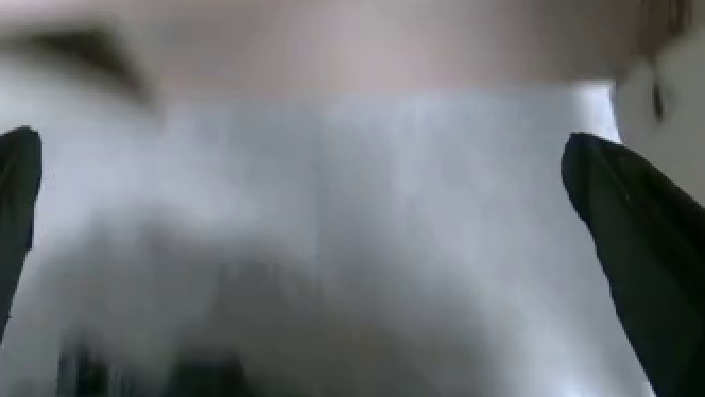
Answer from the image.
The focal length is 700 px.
1. Report the depth value at the point at x=221, y=145.
76 cm
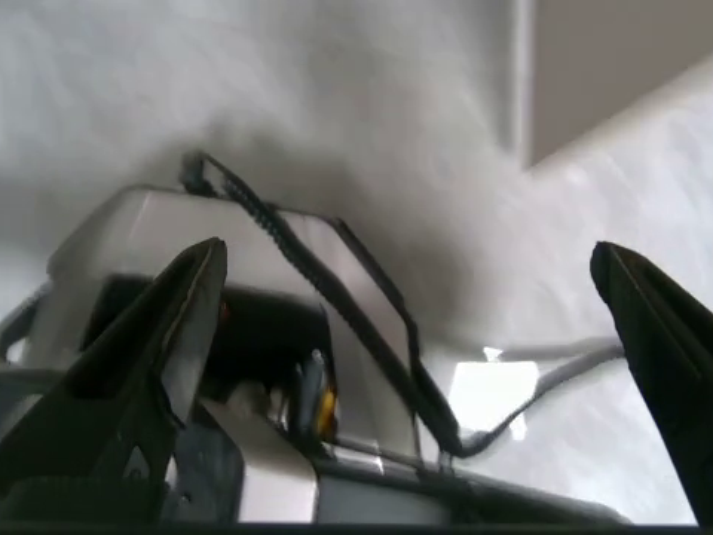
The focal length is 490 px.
2. Report the depth value at the point at x=443, y=364.
78 cm
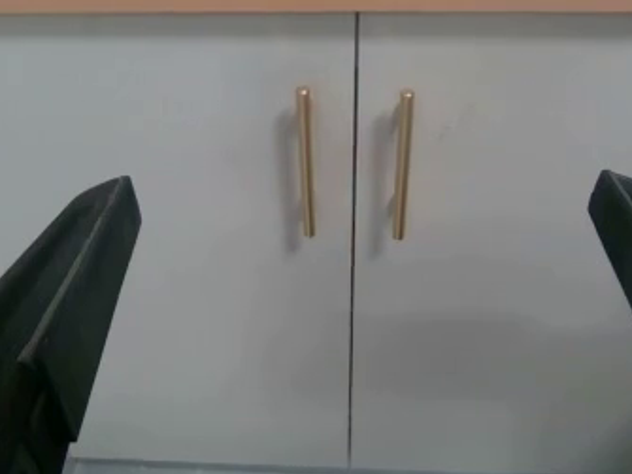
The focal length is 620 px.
3. Report the depth value at the point at x=612, y=306.
64 cm
